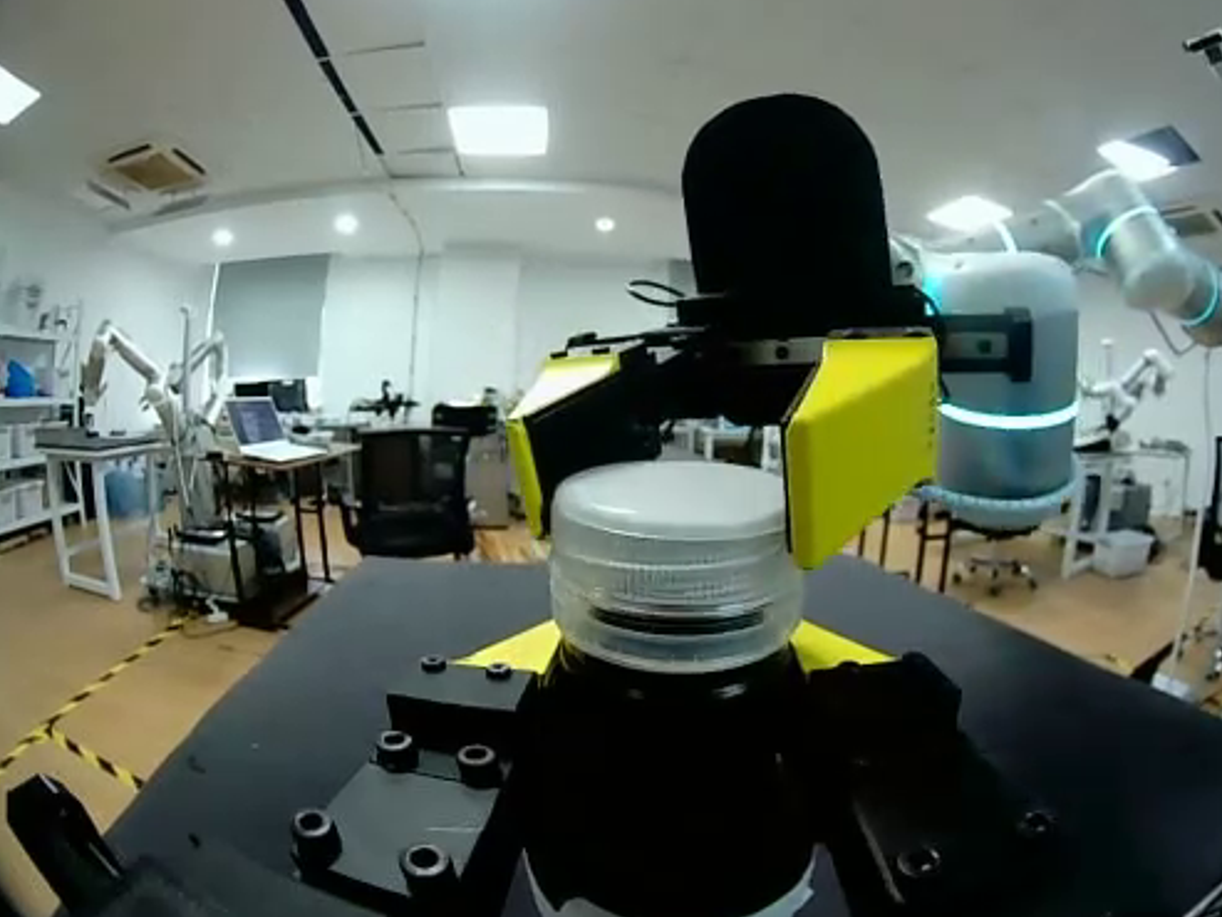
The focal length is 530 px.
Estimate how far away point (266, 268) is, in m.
3.868
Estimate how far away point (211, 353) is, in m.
2.246
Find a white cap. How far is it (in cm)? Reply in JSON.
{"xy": [675, 576], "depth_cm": 7.9}
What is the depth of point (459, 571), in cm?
58.6
